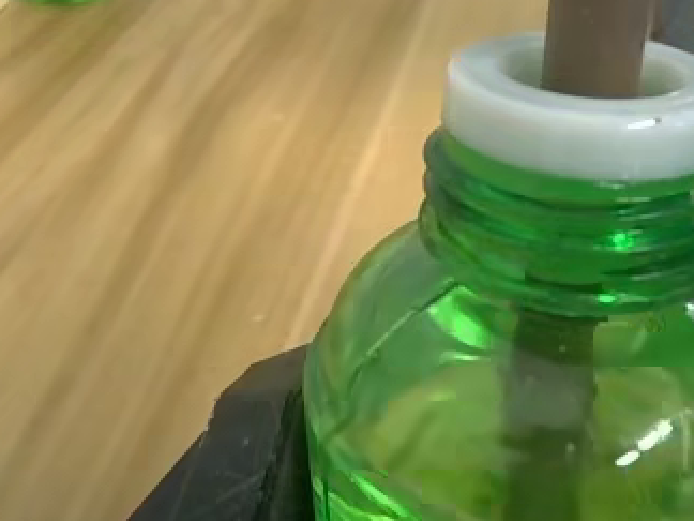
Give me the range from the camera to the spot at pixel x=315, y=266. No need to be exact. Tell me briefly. Around 26 centimetres.
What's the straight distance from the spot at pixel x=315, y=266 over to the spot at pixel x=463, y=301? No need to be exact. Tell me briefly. Straight line: 20 centimetres.
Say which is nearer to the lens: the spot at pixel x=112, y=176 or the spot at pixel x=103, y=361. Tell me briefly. Should be the spot at pixel x=103, y=361.
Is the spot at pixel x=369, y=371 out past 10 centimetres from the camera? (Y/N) N.
